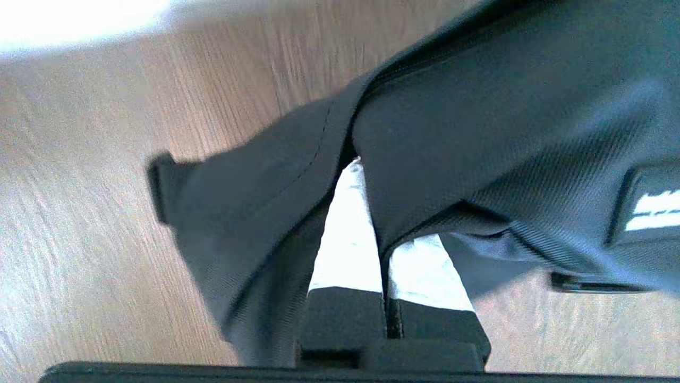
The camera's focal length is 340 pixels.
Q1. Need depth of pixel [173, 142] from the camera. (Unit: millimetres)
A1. 342 millimetres

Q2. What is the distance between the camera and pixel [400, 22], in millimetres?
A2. 330 millimetres

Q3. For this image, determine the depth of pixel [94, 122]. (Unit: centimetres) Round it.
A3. 34 centimetres

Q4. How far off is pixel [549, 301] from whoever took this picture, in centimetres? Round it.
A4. 42 centimetres

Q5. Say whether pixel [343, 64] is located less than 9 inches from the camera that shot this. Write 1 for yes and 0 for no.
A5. 0

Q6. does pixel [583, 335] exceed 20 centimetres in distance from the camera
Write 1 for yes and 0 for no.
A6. 1

